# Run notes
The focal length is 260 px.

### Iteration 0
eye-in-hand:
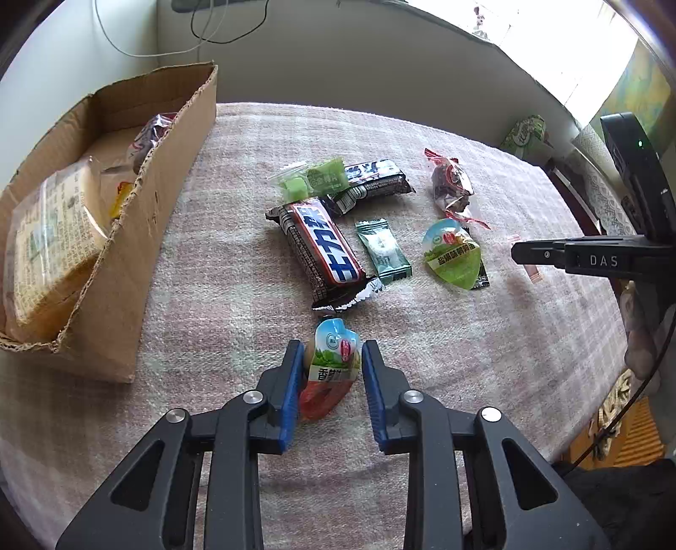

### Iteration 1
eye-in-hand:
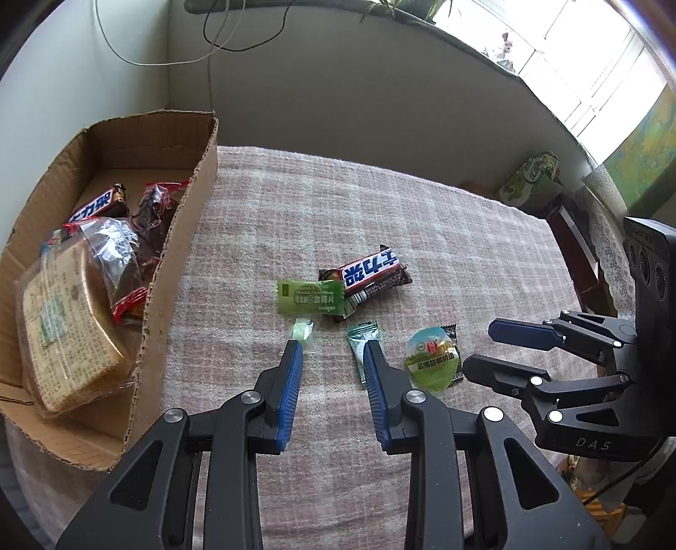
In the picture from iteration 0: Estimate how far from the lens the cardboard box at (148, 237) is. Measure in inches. 4.3 in
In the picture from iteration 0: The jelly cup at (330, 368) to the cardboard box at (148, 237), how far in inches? 4.3 in
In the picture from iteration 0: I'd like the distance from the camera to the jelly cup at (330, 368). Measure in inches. 4.0 in
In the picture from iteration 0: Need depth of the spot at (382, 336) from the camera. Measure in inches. 5.6 in
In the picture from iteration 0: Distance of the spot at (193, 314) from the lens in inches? 4.9 in
